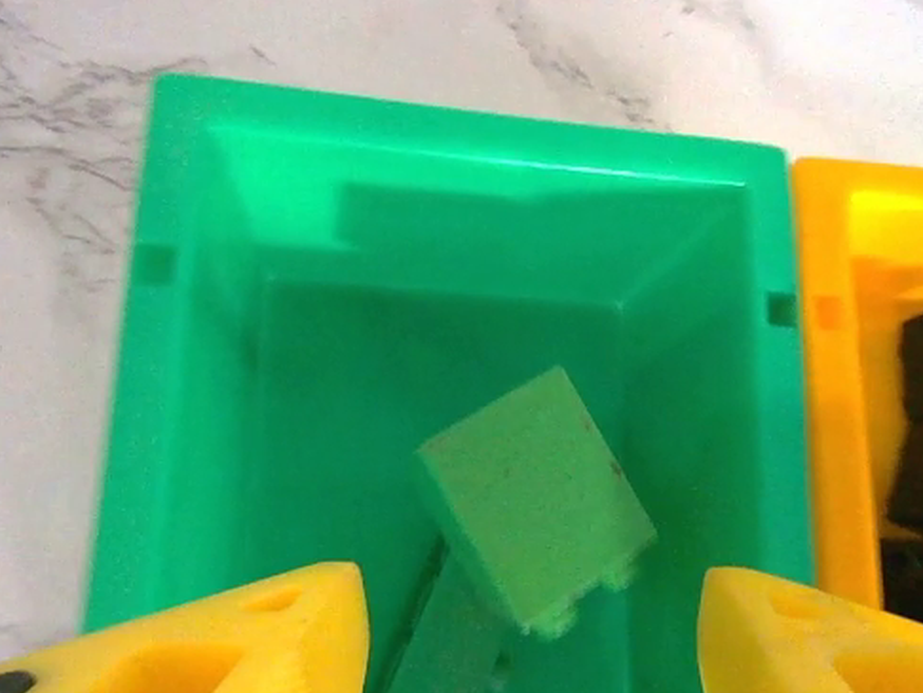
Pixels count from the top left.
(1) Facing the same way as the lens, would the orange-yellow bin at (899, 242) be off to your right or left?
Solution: Right
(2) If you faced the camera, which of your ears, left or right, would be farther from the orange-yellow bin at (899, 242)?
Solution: Right
